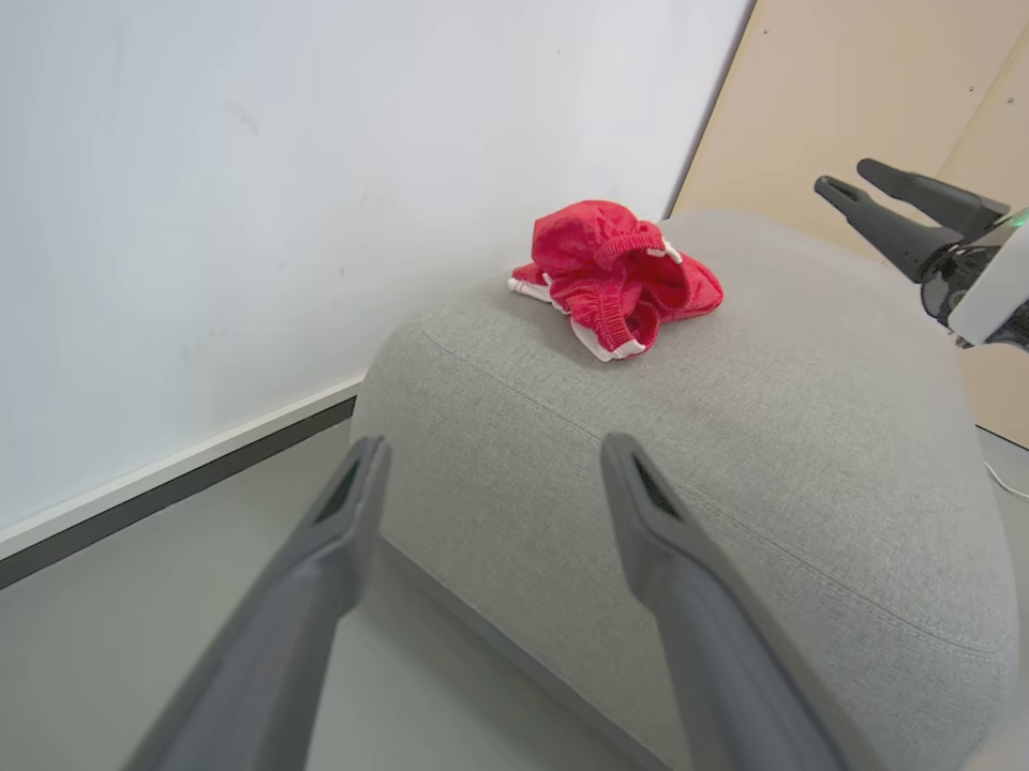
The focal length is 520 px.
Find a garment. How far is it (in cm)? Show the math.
Pixel: (606, 269)
Edge pixels: (537, 220), (665, 321)
Apparent span = √((665 - 537)² + (321 - 220)²) = 163 px
Real span ≈ 14.1 cm
Distance from the camera = focal length × real span / apparent span = 520 × 14.1 / 163 = 45.0 cm
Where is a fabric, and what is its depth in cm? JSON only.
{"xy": [791, 403], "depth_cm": 43.1}
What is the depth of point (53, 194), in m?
0.399
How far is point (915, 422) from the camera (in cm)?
45.3
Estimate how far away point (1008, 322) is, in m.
0.235
